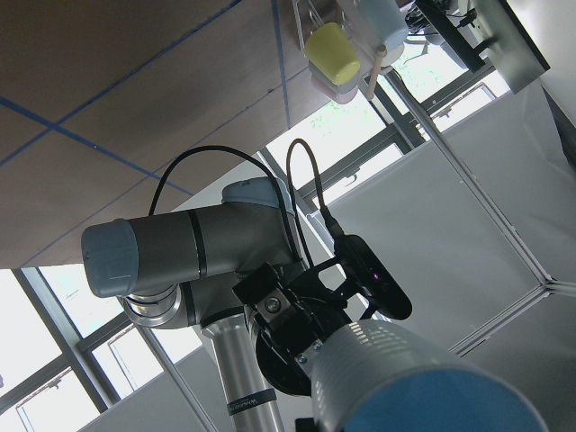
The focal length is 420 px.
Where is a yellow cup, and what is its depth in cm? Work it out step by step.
Location: (328, 49)
Edge pixels: (315, 30), (350, 80)
Apparent size = sqrt((350 - 315)^2 + (80 - 30)^2) = 61 px
Real size ≈ 10.1 cm
Distance from the camera = focal length * real size / apparent size = 420 * 10.1 / 61 = 69.5 cm
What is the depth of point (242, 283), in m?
0.326
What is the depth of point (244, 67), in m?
0.833
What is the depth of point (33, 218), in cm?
83.6
